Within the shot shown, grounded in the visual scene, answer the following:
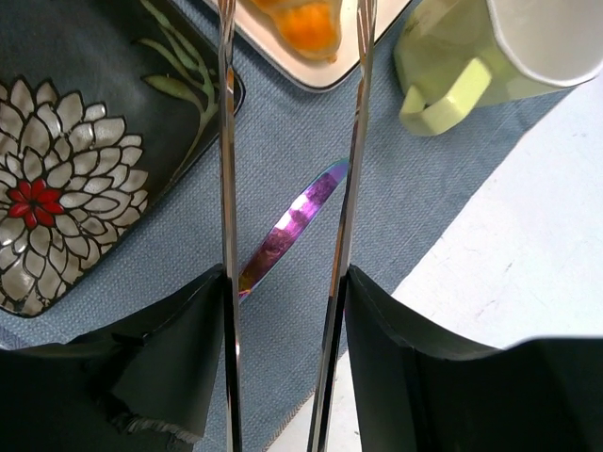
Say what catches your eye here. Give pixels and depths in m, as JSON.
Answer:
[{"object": "light green mug", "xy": [472, 46], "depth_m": 0.176}, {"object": "croissant", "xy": [302, 20], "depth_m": 0.204}]

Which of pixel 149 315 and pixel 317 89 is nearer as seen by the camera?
pixel 149 315

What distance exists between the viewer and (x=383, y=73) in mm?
260

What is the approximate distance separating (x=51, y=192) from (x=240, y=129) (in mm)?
121

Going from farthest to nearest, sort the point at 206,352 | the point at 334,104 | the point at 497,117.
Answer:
the point at 497,117
the point at 334,104
the point at 206,352

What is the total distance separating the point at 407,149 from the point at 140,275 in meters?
0.208

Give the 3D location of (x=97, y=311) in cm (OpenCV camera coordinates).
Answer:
(-13.3, 5.2, 23.8)

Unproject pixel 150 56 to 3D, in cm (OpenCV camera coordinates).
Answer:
(-9.0, -10.4, 21.7)

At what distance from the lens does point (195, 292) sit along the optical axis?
10.9cm

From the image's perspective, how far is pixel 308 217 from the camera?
0.865 feet

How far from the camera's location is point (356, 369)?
0.116 meters

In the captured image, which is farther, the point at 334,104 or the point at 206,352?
the point at 334,104

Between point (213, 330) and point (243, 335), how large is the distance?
149mm

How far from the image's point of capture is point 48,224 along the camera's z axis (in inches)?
8.61

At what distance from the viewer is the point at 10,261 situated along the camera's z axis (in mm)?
212

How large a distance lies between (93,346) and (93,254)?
17.0 centimetres

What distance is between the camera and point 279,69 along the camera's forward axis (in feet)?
0.741

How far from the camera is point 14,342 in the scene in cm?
23.0
